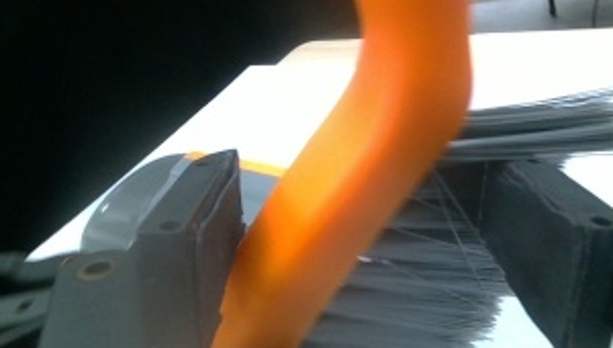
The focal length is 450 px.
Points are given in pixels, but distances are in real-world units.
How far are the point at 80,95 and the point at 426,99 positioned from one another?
0.709 meters

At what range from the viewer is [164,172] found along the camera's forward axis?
1.404 feet

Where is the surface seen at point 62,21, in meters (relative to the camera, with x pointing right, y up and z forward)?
(-0.352, 0.220, 0.638)

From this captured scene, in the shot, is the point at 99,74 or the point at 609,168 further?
the point at 99,74

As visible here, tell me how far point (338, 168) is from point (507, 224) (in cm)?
3.8

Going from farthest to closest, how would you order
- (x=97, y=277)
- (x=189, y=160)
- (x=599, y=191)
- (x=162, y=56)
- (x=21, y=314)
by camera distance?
(x=162, y=56) > (x=189, y=160) > (x=599, y=191) > (x=21, y=314) > (x=97, y=277)

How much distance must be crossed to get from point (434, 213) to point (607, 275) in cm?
3.6

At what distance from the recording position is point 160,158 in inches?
17.17

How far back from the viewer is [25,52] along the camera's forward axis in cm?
60.9

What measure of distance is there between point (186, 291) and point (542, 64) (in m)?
0.388

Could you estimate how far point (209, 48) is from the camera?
82.8 centimetres

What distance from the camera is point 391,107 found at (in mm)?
76

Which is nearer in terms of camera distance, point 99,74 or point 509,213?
point 509,213

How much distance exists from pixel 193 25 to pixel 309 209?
790 mm

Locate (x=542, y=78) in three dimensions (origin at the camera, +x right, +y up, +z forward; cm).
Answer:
(18.3, 7.4, 33.4)

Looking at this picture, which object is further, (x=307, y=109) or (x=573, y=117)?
(x=307, y=109)

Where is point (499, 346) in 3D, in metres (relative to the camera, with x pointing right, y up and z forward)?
(0.089, -0.079, 0.204)

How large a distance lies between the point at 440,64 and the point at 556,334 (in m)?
0.051

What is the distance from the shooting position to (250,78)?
1.811 ft

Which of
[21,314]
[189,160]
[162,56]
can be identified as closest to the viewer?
[21,314]

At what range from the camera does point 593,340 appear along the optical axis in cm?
7.5

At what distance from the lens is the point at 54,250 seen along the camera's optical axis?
0.419m

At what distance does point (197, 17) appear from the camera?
0.803 m
